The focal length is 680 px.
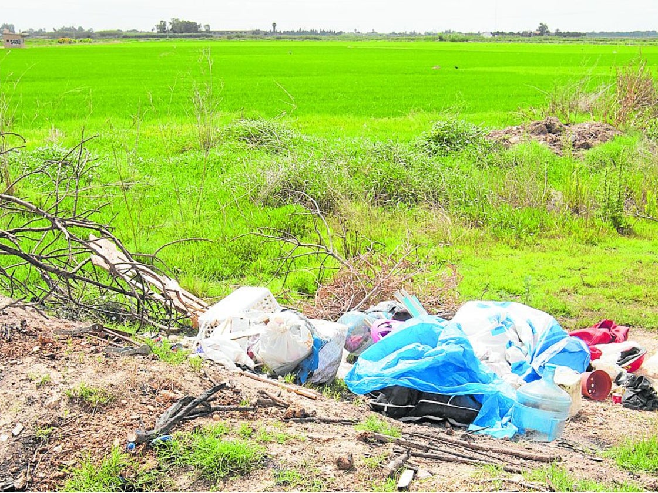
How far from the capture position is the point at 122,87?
1122 inches

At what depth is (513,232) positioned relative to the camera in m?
8.84

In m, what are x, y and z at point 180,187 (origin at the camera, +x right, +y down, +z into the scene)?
(-2.35, -0.94, 10.72)

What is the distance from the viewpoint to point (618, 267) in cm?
766

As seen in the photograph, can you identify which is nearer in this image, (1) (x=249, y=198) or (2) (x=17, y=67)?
(1) (x=249, y=198)

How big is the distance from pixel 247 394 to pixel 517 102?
21.7 metres

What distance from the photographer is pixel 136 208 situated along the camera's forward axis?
9534 mm

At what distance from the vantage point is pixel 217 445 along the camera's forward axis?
320 centimetres

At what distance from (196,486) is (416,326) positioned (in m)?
2.08

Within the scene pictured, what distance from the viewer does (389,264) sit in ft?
21.7

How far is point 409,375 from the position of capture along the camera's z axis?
4356 mm

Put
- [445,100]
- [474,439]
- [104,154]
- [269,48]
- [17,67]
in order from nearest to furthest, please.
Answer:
1. [474,439]
2. [104,154]
3. [445,100]
4. [17,67]
5. [269,48]

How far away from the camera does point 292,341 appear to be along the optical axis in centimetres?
463

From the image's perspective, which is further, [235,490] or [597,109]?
[597,109]

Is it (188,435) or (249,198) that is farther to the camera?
(249,198)

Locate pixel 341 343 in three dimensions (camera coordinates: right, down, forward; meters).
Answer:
(0.09, 0.69, 4.83)

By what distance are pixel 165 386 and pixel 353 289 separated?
2.54 metres

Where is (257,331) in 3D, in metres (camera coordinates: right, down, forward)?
(-0.51, 0.61, 4.80)

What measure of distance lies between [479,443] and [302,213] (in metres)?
5.28

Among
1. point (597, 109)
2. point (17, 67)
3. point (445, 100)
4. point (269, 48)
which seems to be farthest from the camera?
point (269, 48)

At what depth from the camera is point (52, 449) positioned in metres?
3.19

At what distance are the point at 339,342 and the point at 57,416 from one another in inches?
79.7

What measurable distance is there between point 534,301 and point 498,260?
1.32 meters
